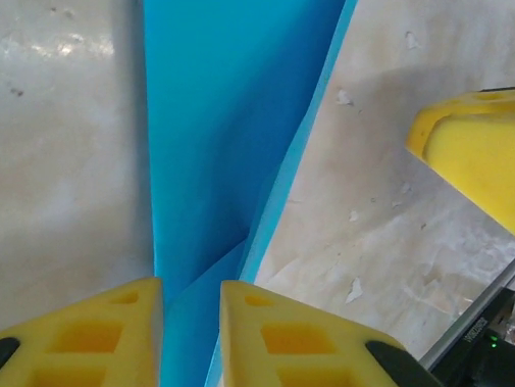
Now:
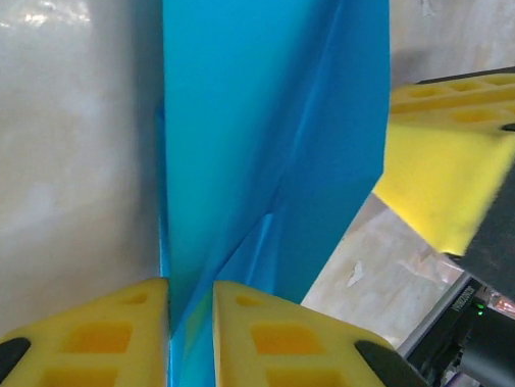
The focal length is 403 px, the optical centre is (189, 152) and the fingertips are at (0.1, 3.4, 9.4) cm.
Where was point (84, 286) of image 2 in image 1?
[96, 274]
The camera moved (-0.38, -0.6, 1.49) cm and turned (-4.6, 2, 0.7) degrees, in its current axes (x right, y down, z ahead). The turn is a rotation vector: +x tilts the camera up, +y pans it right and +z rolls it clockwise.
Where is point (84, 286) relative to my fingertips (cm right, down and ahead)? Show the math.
Same point in image 1: (96, 274)
Lens distortion: small
With the camera's turn undone = (96, 274) rotated by (4.6, -2, -0.7) degrees = (84, 242)
Disparity in y = 242 - 286 = -44 px
Pixels from centre = 242 - 152 = 90 px
Depth = (focal length * move down - pixels from centre * move ahead) / disparity = (403 * (-0.6) - 90 * 1.49) / (-44) = (-241.8 - 134.1) / (-44) = -375.9 / (-44) = 8.5 cm
Right of the camera = (x - centre x) * depth / focal length = (84 - 189) * 8.5 / 403 = -2.2 cm
Down from the camera = (y - centre y) * depth / focal length = (286 - 152) * 8.5 / 403 = 2.8 cm
Offset = (right, down, depth) - fingertips = (-2.2, 2.8, 8.5) - (0.1, 3.4, 9.4) = (-2.3, -0.6, -0.9) cm
Would closing now pinch that exact spot? maybe
